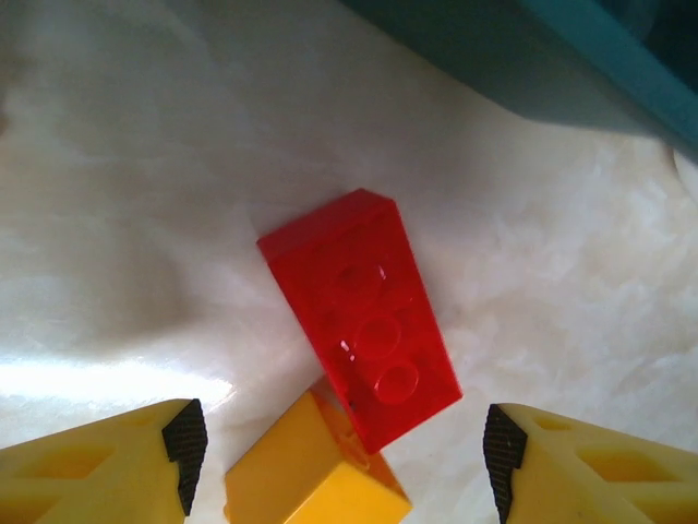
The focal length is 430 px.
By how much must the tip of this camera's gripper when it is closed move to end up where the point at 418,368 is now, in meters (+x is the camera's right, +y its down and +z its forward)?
(0.020, -0.007, 0.022)

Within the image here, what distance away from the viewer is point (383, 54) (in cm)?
10.8

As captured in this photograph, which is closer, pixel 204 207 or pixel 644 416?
pixel 204 207

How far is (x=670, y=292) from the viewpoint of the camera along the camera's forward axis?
17.9 centimetres

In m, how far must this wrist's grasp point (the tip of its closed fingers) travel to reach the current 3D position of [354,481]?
0.025

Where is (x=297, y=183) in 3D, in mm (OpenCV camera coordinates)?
(-12, -21, 111)

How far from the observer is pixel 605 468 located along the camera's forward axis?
0.071 m

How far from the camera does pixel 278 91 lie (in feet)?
0.336

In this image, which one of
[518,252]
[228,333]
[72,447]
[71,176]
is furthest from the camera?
[518,252]

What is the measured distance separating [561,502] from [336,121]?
92 mm

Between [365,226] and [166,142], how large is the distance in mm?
50

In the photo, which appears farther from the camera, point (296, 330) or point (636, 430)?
point (636, 430)

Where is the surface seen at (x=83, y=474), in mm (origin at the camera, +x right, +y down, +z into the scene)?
(-44, 35, 72)

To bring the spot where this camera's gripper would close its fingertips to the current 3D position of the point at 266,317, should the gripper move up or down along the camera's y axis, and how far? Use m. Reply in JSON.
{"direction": "up", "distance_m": 0.020}

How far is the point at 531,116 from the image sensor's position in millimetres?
113

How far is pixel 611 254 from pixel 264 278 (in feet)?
0.425

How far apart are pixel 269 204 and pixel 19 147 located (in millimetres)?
54

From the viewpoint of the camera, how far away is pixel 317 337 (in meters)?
0.102

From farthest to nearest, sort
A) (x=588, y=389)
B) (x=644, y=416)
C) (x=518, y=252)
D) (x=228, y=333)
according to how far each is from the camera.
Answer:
(x=644, y=416), (x=588, y=389), (x=518, y=252), (x=228, y=333)

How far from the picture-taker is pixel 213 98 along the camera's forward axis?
9.8 cm

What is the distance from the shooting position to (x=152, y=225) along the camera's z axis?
10.2 centimetres

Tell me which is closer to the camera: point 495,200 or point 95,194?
point 95,194

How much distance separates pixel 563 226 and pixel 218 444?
0.133 meters

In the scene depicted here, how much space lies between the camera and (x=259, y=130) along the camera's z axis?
0.104m

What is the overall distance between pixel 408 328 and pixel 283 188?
48 millimetres

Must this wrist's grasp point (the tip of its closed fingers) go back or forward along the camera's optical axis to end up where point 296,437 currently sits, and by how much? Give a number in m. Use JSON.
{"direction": "forward", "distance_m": 0.027}

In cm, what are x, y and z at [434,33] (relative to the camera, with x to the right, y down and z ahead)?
(1.9, -4.7, 8.5)
